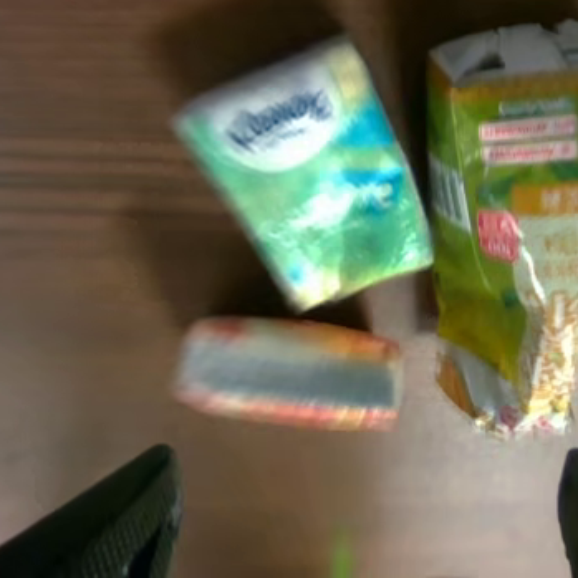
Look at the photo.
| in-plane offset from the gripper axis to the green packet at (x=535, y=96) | Right 4.3 centimeters; up 5.6 centimeters. |
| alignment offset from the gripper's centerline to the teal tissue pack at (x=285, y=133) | Left 2.4 centimeters; up 4.5 centimeters. |
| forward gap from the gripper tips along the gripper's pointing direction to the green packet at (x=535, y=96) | 7.5 centimeters. |
